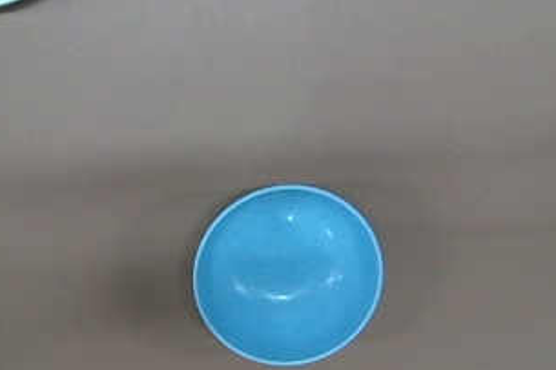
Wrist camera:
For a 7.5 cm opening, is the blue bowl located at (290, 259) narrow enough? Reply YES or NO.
NO
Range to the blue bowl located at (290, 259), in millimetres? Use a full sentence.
The blue bowl located at (290, 259) is at a depth of 539 mm.
